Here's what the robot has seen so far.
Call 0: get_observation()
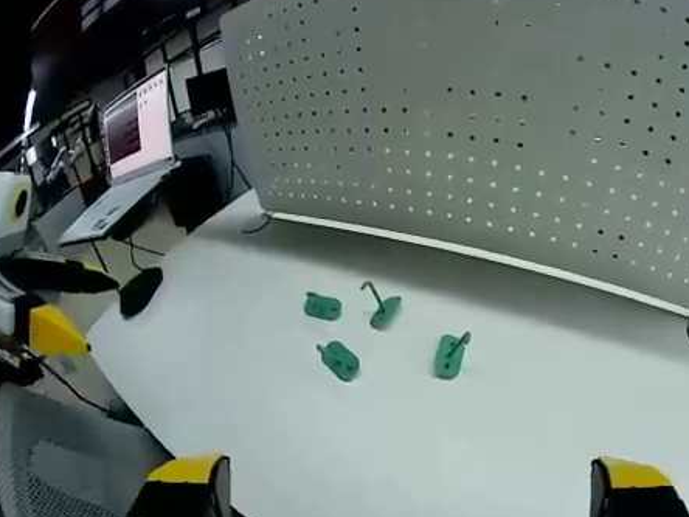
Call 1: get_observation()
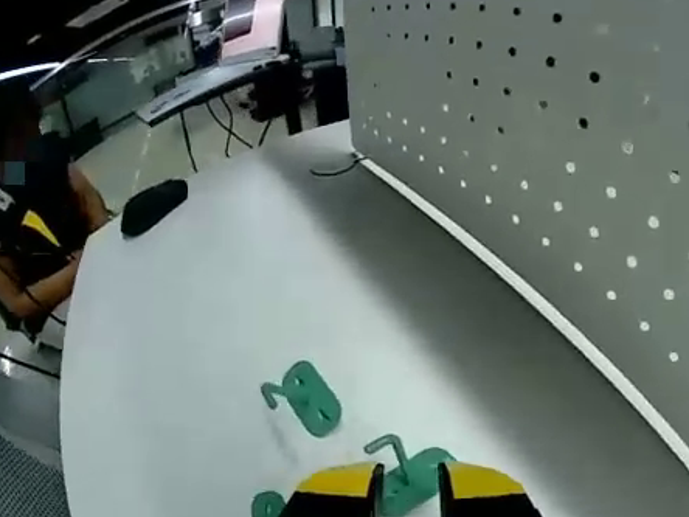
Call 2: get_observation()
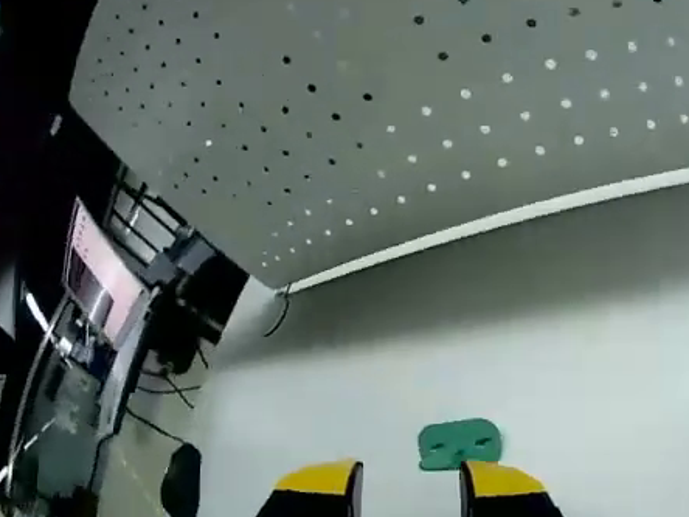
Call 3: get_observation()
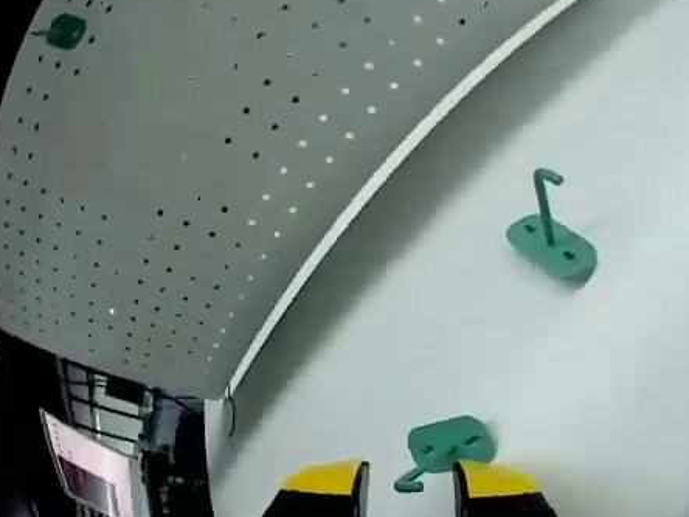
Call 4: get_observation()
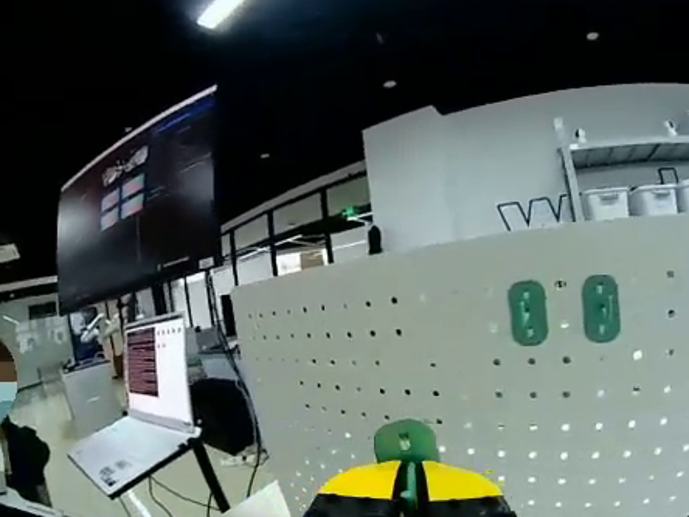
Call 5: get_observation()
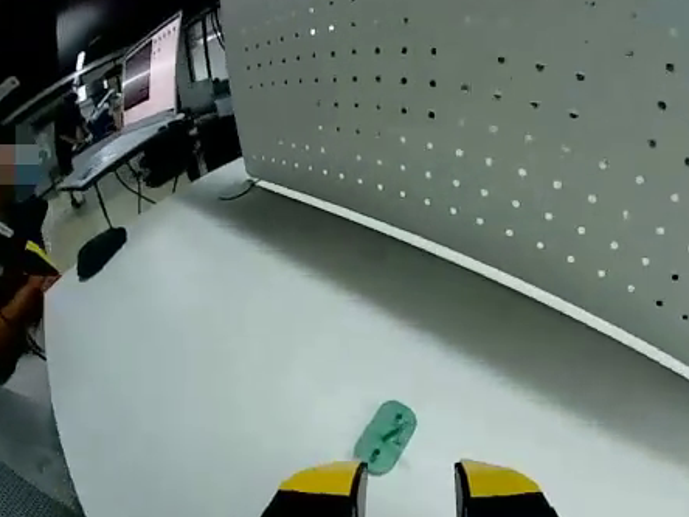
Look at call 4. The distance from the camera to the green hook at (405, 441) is 11.1 centimeters.
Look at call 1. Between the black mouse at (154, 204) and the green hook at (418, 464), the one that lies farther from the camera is the black mouse.
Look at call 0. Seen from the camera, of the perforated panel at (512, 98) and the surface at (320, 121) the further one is the surface at (320, 121).
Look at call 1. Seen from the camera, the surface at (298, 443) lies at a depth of 15.2 centimeters.
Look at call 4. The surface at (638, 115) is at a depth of 168.9 centimeters.
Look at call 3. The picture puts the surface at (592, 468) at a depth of 7.3 centimeters.
